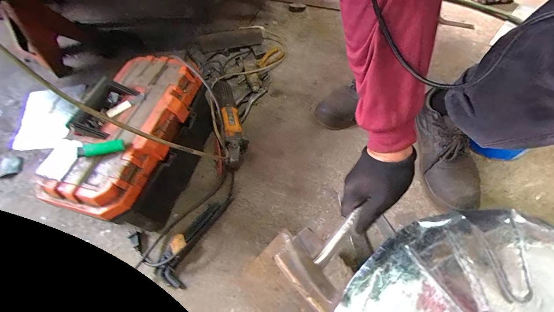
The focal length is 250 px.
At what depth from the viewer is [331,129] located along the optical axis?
693mm

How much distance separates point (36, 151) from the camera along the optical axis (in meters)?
0.801

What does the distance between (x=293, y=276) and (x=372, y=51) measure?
1.154 ft

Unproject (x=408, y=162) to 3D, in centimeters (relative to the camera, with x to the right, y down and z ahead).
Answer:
(17.8, 0.9, 33.8)

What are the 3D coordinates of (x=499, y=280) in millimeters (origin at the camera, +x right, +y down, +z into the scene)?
(316, 177, 355)

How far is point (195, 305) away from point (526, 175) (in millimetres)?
816

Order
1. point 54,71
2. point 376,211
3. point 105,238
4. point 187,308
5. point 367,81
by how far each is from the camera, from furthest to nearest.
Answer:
point 54,71 → point 105,238 → point 187,308 → point 376,211 → point 367,81

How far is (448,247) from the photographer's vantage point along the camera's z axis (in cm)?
37.9

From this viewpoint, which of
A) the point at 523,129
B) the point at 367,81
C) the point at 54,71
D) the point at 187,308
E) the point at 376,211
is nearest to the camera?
the point at 367,81

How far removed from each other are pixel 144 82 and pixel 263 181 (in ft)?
1.180

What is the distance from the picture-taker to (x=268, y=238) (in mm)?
572

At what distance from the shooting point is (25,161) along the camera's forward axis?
2.596ft

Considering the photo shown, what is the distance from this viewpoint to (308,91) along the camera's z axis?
0.787 meters

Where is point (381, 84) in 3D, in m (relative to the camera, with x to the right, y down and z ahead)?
(0.122, -0.083, 0.291)

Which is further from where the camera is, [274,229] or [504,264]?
[274,229]

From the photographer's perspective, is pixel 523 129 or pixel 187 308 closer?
pixel 523 129

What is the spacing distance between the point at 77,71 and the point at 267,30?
842 mm

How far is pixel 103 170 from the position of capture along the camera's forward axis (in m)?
0.452

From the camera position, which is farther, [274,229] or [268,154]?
[268,154]

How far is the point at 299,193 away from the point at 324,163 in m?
0.108

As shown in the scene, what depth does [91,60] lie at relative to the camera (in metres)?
1.068

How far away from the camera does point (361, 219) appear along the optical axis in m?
0.352

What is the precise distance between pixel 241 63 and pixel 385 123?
682 millimetres
